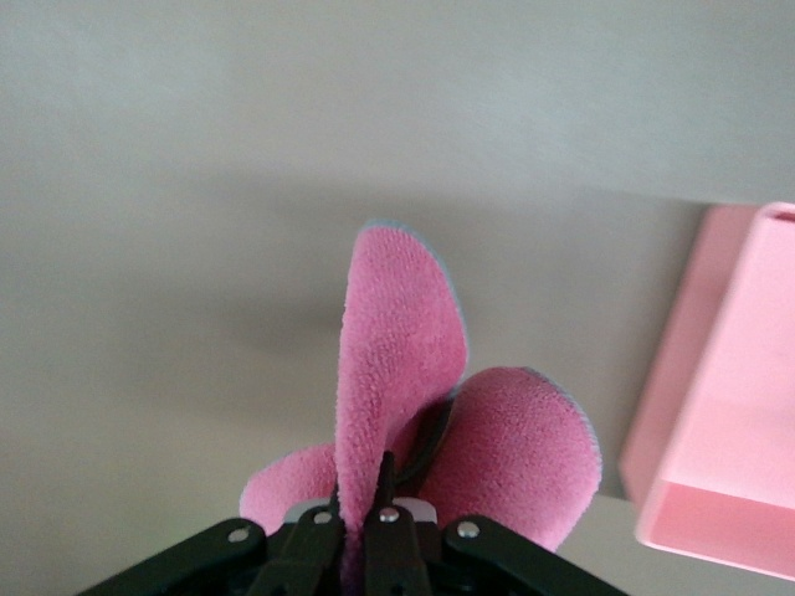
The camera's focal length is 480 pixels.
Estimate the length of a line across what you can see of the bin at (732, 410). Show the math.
Physical span ≈ 31.5 cm
Opposite edges: (708, 216), (708, 560)
Span in pixels = 560 - 216 = 344 px
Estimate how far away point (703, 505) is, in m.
0.497
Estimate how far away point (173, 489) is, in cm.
64.7
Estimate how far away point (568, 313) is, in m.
0.494
